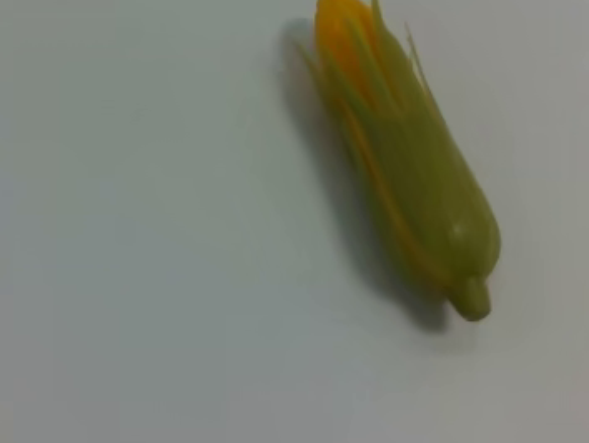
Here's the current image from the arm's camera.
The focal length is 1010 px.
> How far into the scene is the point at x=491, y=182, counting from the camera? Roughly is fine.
0.51 m
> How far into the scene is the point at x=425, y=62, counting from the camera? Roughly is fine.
0.56 m
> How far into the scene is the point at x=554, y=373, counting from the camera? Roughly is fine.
0.44 m
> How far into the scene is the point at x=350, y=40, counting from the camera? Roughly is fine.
0.52 m
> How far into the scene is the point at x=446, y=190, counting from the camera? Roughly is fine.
0.45 m
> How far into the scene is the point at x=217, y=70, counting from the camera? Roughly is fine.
0.56 m
